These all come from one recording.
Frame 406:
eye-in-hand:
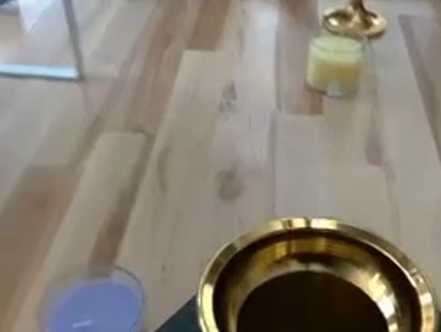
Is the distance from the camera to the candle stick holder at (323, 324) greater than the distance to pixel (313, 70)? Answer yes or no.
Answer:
No
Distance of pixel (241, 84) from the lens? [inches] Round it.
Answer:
22
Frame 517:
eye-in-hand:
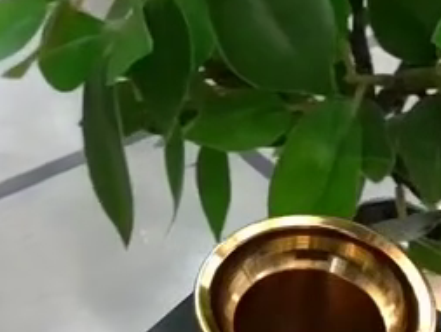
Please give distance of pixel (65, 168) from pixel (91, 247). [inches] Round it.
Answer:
17
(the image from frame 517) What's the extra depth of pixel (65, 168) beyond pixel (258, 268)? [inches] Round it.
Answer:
82
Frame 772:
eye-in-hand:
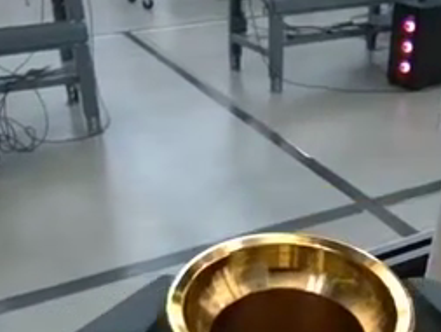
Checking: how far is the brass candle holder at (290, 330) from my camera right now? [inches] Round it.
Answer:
4
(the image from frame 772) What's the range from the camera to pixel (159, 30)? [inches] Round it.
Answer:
202
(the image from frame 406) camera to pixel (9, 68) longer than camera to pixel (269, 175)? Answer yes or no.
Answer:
Yes
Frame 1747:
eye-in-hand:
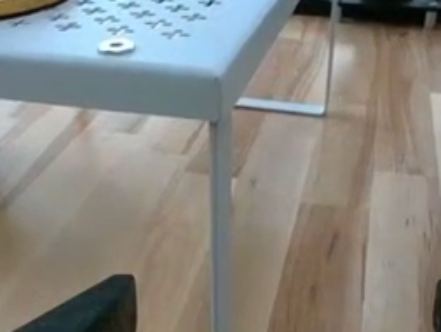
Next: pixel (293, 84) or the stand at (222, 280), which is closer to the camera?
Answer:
stand at (222, 280)
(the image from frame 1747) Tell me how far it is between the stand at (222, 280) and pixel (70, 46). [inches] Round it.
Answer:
3
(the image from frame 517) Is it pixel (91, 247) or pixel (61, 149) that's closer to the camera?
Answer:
pixel (91, 247)
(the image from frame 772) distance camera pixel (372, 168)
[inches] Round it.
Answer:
104
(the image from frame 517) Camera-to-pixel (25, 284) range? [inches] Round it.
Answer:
68
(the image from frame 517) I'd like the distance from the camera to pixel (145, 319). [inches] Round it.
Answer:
64
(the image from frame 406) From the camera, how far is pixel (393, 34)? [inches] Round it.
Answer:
25
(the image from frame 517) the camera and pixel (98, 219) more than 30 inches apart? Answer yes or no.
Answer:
Yes
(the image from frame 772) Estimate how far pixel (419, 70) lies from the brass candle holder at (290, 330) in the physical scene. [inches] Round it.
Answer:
137
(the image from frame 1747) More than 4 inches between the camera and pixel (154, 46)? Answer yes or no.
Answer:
Yes
